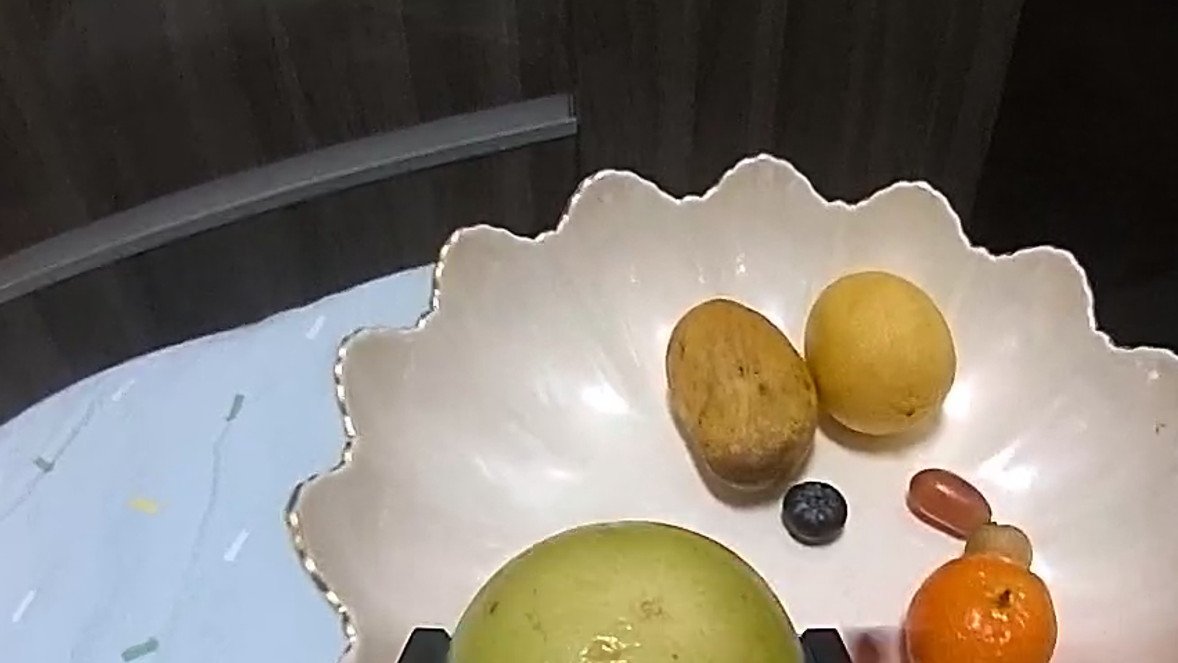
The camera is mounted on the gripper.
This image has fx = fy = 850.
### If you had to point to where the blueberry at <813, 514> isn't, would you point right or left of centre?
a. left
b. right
a. left

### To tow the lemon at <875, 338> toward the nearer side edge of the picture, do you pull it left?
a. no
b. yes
a. no

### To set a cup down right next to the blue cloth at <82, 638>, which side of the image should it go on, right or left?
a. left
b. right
a. left

